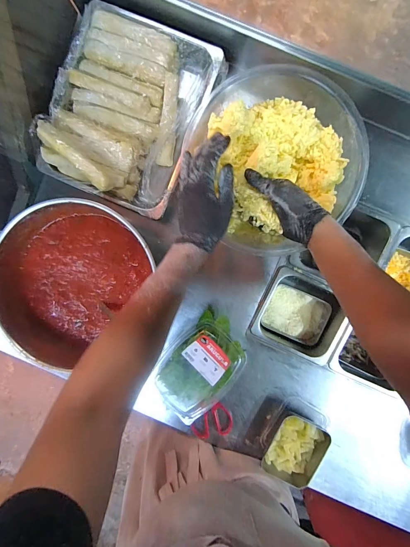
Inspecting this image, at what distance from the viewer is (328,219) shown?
41.7 cm

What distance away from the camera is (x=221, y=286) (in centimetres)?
61.8

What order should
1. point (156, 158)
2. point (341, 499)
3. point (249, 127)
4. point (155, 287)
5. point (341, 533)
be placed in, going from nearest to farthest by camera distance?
1. point (155, 287)
2. point (249, 127)
3. point (156, 158)
4. point (341, 499)
5. point (341, 533)

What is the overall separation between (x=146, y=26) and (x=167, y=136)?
0.182 meters

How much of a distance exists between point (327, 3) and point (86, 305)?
1515mm

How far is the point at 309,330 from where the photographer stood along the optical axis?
652 mm

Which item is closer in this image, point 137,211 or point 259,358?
point 137,211

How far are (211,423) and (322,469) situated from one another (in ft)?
1.023

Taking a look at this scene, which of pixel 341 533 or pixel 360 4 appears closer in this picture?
pixel 341 533

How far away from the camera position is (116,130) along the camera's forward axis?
0.528 meters

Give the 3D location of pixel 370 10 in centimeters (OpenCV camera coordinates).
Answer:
(71.1, -112.8, 124.9)

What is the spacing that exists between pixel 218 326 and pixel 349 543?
112.5 centimetres

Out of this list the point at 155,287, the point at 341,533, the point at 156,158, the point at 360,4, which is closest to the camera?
the point at 155,287

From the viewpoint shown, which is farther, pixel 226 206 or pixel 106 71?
pixel 106 71

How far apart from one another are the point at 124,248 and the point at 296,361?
0.416 meters

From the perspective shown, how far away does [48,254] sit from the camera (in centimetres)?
57.0

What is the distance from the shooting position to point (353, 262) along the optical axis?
1.331ft

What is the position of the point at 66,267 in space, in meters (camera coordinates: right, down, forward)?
(-0.273, -0.013, 0.575)

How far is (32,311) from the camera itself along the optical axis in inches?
23.11

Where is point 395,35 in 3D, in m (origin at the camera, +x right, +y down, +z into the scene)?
(0.807, -1.007, 1.232)

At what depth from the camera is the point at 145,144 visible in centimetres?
54.8

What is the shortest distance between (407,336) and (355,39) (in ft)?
4.870

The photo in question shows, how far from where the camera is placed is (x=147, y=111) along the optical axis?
0.526 m
